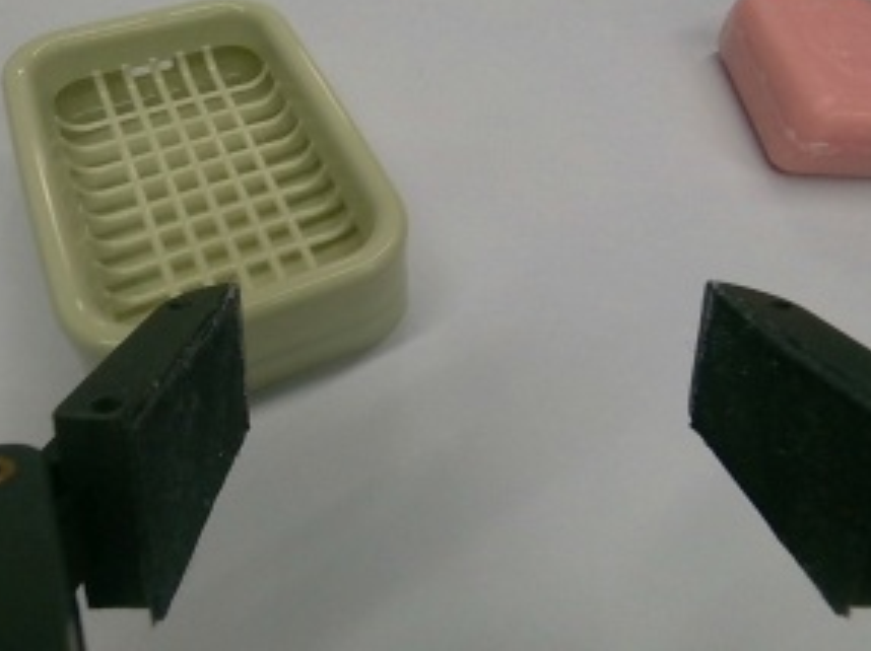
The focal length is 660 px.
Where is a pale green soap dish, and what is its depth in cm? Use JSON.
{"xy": [202, 174], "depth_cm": 18.8}
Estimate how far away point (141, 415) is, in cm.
6.7
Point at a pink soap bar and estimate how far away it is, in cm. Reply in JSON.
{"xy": [851, 114], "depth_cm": 20.8}
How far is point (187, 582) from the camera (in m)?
0.143
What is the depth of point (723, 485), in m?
0.162
